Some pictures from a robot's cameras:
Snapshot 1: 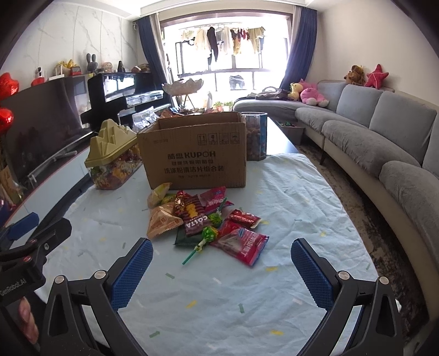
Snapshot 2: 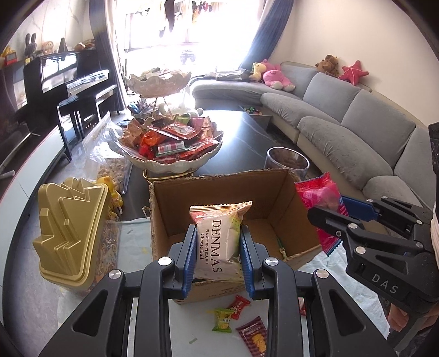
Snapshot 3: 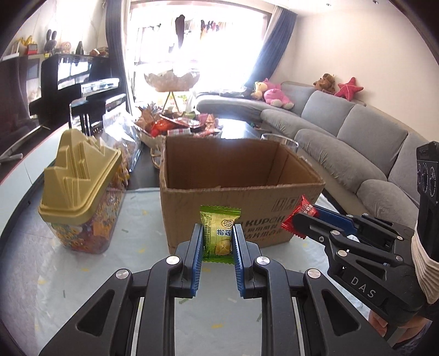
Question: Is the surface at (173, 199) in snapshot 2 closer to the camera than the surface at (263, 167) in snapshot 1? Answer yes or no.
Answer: Yes.

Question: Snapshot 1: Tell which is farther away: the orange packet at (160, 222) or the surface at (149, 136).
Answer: surface at (149, 136)

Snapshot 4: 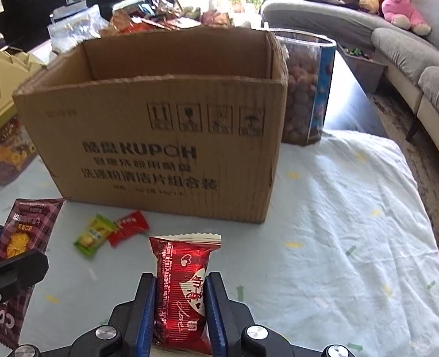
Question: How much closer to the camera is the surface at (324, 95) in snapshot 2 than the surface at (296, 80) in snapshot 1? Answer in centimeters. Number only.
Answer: 72.4

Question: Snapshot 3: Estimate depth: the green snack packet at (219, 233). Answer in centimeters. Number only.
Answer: 11.6

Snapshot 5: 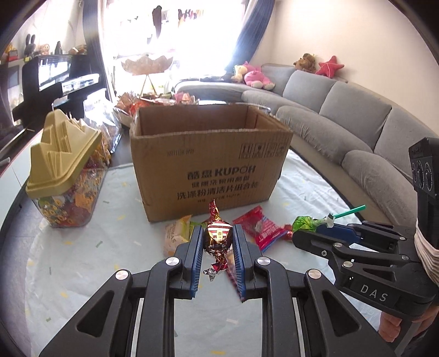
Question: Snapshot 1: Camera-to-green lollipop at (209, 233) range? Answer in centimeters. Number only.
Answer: 24.6

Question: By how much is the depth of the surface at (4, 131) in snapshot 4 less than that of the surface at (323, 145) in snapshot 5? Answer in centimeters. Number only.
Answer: 53.7

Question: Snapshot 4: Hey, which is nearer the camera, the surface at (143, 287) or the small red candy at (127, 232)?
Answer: surface at (143, 287)

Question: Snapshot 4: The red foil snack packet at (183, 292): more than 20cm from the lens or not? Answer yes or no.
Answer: No.

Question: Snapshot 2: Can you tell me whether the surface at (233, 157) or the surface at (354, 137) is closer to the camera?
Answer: surface at (233, 157)

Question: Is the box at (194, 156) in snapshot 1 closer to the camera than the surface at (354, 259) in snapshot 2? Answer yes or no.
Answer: No.

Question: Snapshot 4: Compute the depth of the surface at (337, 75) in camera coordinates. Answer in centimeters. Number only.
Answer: 56.9

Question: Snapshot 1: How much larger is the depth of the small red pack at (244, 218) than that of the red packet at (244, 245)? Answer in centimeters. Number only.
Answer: 4.2

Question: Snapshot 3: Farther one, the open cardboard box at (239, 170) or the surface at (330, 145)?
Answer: surface at (330, 145)

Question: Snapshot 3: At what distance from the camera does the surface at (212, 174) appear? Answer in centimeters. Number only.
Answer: 32.9

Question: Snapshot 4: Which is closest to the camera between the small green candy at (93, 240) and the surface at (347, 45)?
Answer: small green candy at (93, 240)

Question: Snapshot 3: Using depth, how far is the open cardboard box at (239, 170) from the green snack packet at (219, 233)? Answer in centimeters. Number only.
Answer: 23.7

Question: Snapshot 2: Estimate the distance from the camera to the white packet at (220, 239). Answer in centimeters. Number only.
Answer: 9.6

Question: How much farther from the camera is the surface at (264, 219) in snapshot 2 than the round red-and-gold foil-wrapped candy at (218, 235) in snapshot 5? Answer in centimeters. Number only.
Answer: 24.6

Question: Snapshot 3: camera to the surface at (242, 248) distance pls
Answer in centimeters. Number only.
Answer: 9.6

